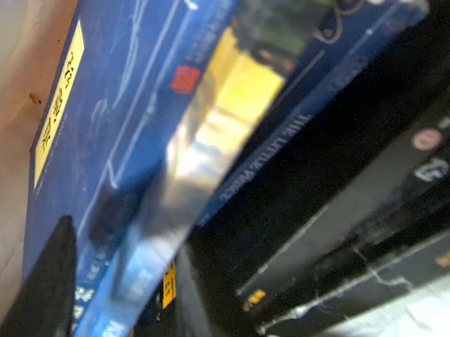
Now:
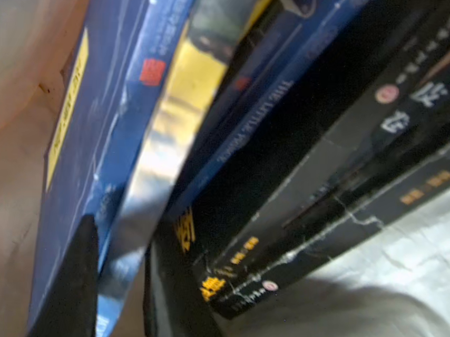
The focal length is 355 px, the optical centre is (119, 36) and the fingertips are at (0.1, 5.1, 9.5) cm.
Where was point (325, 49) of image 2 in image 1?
[351, 81]
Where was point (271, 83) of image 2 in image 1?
[286, 116]
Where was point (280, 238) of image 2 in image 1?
[287, 288]
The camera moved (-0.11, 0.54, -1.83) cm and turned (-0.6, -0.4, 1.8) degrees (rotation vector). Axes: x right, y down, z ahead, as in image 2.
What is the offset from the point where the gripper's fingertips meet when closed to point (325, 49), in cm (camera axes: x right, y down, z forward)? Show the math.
Match in image 1: (351, 81)
Lens distortion: small
Corrected for the turn = (351, 81) rotated by (0.6, 0.4, -1.8) degrees = (356, 70)
Parallax in x = 356 − 325 = 31 px
Pixels from centre = 356 − 119 = 237 px
Depth = (focal length × move right − pixels from centre × move ahead) / parallax = (355 × (-0.11) − 237 × (-1.83)) / 31 = (-39.05 − (-433.71)) / 31 = 394.66 / 31 = 12.7 cm
Right of the camera = (x − centre x) × depth / focal length = (325 − 119) × 12.7 / 355 = 7.4 cm
Down from the camera = (y − centre y) × depth / focal length = (49 − 36) × 12.7 / 355 = 0.5 cm
Offset = (right, down, depth) − fingertips = (7.4, 0.5, 12.7) − (0.1, 5.1, 9.5) = (7.3, -4.6, 3.2) cm
Would closing now pinch that exact spot? no
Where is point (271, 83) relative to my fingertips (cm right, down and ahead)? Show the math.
Match in image 1: (286, 116)
Lens distortion: small
Corrected for the turn = (286, 116) rotated by (0.6, 0.4, -1.8) degrees = (291, 107)
Parallax in y = 107 − 83 = 24 px
Pixels from centre = 107 − 36 = 71 px
Depth = (focal length × move down − pixels from centre × move ahead) / parallax = (355 × 0.54 − 71 × (-1.83)) / 24 = (191.7 − (-129.93)) / 24 = 321.63 / 24 = 13.4 cm
Right of the camera = (x − centre x) × depth / focal length = (271 − 119) × 13.4 / 355 = 5.7 cm
Down from the camera = (y − centre y) × depth / focal length = (83 − 36) × 13.4 / 355 = 1.8 cm
Offset = (right, down, depth) − fingertips = (5.7, 1.8, 13.4) − (0.1, 5.1, 9.5) = (5.6, -3.3, 3.9) cm
Would closing now pinch that exact spot? no
